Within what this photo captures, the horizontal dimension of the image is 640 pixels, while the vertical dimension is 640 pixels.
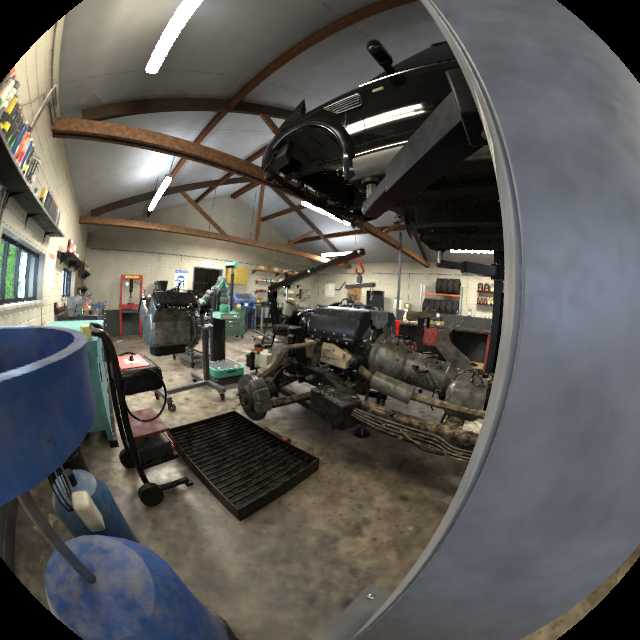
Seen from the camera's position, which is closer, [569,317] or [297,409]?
[569,317]

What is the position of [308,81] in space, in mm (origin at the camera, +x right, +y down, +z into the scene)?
(-137, -2840, 1843)

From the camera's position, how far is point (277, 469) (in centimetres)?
146.0

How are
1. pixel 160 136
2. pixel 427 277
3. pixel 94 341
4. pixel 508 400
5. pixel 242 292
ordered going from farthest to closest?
pixel 242 292 → pixel 427 277 → pixel 160 136 → pixel 94 341 → pixel 508 400

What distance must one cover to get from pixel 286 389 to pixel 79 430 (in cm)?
258.5

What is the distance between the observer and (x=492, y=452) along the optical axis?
0.146m

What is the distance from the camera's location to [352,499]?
120.5 cm

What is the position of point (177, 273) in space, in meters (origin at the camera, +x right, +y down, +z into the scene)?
(-4.359, -1.423, 6.355)

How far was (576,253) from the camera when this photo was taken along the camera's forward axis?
101 mm

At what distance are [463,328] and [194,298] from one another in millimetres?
4503

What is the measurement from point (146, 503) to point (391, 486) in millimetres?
1556

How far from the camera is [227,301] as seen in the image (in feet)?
9.782

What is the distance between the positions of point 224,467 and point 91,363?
1.210 metres

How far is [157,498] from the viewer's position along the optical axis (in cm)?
88.2

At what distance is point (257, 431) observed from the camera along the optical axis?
184.8 centimetres

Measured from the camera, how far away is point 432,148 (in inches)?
19.61

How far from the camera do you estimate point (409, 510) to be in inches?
41.94

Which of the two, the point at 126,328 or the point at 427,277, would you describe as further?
the point at 427,277

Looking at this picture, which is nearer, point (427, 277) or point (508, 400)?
point (508, 400)

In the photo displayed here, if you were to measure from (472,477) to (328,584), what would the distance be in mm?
1108

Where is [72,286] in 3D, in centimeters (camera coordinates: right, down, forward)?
(-530.3, -71.8, 313.0)

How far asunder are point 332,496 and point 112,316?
7.022m

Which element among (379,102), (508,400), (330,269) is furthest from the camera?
(330,269)
